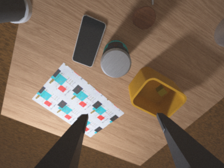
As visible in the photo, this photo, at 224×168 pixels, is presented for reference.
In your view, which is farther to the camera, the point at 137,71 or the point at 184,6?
the point at 137,71

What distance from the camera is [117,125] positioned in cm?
55.1

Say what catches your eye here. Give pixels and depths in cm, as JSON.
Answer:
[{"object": "bin", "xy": [150, 94], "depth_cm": 46.8}, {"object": "phone", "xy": [88, 40], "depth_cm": 37.7}, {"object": "can", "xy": [115, 59], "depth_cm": 29.7}, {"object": "cube", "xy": [161, 90], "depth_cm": 43.1}]

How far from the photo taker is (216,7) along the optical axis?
33.7cm

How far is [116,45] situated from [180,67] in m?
0.243

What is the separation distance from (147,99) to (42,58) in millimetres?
387

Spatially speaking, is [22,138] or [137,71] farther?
[22,138]

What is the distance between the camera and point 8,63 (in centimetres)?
134.2

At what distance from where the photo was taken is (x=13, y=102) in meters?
0.503

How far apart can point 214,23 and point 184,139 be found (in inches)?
15.40

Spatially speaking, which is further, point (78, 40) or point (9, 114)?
point (9, 114)

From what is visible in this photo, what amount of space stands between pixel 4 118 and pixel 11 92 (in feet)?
5.548

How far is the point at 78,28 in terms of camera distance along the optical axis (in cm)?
36.9

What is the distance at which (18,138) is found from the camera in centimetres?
190.2

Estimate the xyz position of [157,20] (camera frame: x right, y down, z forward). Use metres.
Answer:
(0.125, -0.176, 0.355)

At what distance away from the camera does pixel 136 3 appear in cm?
33.7

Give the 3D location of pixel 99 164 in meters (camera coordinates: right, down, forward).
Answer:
(-0.214, 1.360, 2.183)

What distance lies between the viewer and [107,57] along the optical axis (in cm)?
29.5
